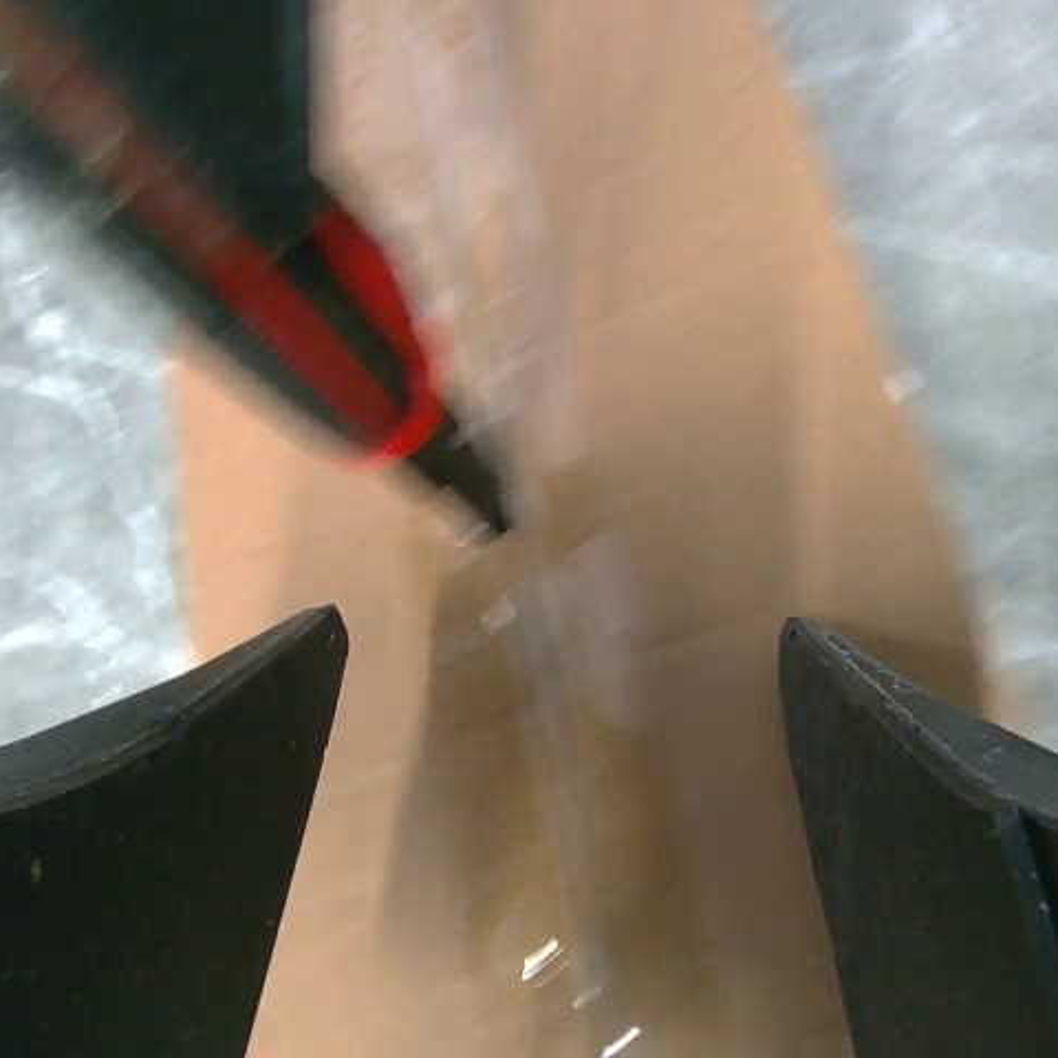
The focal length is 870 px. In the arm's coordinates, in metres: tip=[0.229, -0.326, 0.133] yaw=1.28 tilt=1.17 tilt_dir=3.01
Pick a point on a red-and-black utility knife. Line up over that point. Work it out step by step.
Red-and-black utility knife: pixel (162, 111)
Going straight down, the gripper lands at: (591, 648)
Gap right in the image ≈ -0.011 m
Gap up in the image ≈ 0.043 m
Image right, in the arm's axes = (cos(yaw), sin(yaw)) = (cos(1.28), sin(1.28)) = (0.287, 0.958)
Image up, in the arm's axes = (-sin(yaw), cos(yaw)) = (-0.958, 0.287)
Move = gap right * image right + gap up * image up = -0.011 * (0.287, 0.958) + 0.043 * (-0.958, 0.287) = (-0.044, 0.002) m
Target = tip + move = (0.229, -0.326) + (-0.044, 0.002) = (0.185, -0.324) m
Distance to move = sqrt((-0.044)^2 + 0.002^2) = 0.044 m
Lined up to begin with (within 0.02 m)? 0.044 >= 0.02, so no
